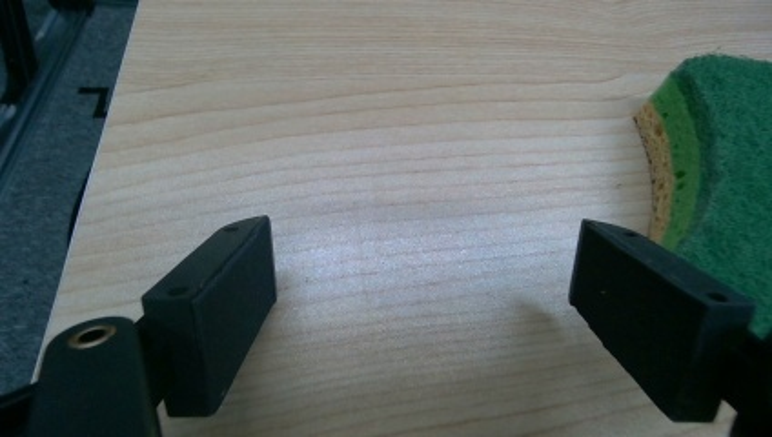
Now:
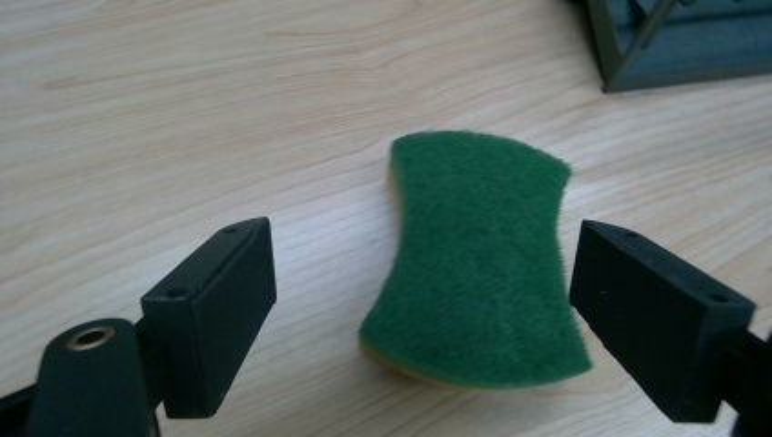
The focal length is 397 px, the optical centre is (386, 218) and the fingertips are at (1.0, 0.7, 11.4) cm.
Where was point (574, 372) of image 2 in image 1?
out of view
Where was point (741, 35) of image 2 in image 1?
out of view
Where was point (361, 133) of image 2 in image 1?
[597, 65]
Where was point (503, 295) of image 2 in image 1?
out of view
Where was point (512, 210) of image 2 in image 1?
out of view
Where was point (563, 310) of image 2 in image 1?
out of view
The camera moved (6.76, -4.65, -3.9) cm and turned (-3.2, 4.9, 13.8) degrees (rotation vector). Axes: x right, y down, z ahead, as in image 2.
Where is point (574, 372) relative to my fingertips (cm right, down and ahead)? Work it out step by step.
In image 1: out of view, so can't triangulate
Estimated depth ~ 13.1 cm
Right of the camera = (x - centre x) * depth / focal length = (574 - 386) * 13.1 / 397 = 6.2 cm
Down from the camera = (y - centre y) * depth / focal length = (372 - 218) * 13.1 / 397 = 5.1 cm
From the fingertips = (right, down, depth) - fingertips = (6.2, 5.1, 13.1) - (1.0, 0.7, 11.4) = (5.2, 4.4, 1.7) cm
Between the fingers? no
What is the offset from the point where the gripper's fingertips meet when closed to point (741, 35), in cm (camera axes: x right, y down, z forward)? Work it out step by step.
In image 1: out of view, so can't triangulate
Estimated depth ~ 22.6 cm
Right of the camera ~ 20.4 cm
Down from the camera ~ -10.5 cm
From the fingertips = (right, down, depth) - fingertips = (20.4, -10.5, 22.6) - (1.0, 0.7, 11.4) = (19.4, -11.2, 11.2) cm
Between the fingers? no
